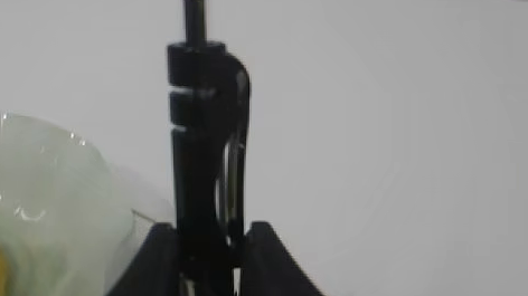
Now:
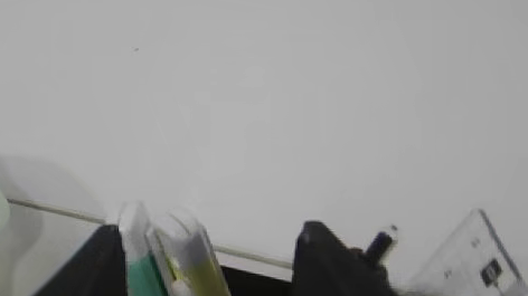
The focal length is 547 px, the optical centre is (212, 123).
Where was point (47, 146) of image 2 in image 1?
[141, 164]
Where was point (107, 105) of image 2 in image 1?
hidden
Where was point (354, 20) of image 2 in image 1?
[394, 111]
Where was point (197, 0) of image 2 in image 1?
[269, 61]
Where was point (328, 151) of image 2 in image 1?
[357, 219]
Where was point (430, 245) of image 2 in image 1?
out of view
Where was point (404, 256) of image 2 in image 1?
out of view
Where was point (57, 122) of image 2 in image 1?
[150, 145]
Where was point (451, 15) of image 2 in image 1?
[473, 125]
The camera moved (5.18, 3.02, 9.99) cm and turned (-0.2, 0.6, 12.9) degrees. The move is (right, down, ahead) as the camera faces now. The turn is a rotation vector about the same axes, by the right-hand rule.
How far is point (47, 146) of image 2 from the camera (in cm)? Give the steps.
Match in image 1: (141, 164)
Lens distortion: small
Without the rotation = (141, 164) rotated by (0.2, -0.6, -12.9) degrees = (146, 178)
Disparity in x = 146 − 47 = 99 px
Pixels from centre = 146 − 212 = -66 px
Depth = (focal length × move right − pixels from centre × move ahead) ÷ disparity = (547 × 5.18 − (-66) × 9.99) ÷ 99 = (2833.46 − (-659.34)) ÷ 99 = 3492.8 ÷ 99 = 35.3 cm
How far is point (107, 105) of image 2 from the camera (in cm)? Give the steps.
Match in image 1: hidden, so can't triangulate
Depth ≈ 38.4 cm
